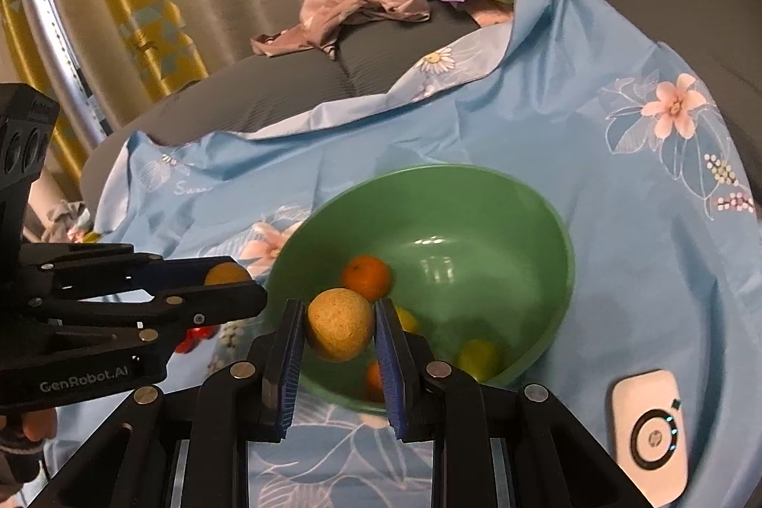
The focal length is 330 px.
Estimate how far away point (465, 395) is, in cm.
6.5
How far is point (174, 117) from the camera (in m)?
0.61
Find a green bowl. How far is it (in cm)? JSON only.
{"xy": [478, 252], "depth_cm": 26.0}
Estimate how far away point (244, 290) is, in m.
0.14
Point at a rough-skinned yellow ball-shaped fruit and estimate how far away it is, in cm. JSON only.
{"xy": [339, 328], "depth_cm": 10.4}
